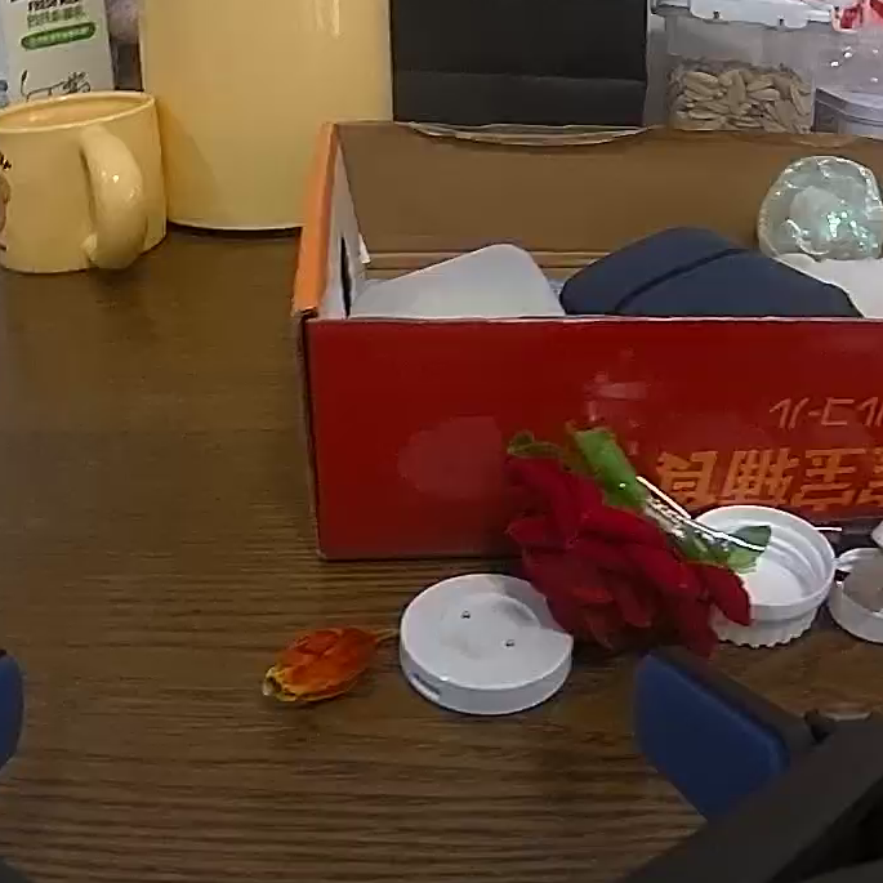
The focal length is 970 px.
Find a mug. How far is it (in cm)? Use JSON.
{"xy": [74, 183], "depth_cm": 44.6}
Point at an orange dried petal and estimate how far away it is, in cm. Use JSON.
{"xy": [325, 663], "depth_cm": 21.0}
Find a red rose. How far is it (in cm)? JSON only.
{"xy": [609, 557], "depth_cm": 19.8}
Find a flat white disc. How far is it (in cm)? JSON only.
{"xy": [486, 643], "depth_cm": 21.5}
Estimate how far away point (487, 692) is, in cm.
20.3
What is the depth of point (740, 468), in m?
0.237
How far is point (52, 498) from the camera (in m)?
0.296
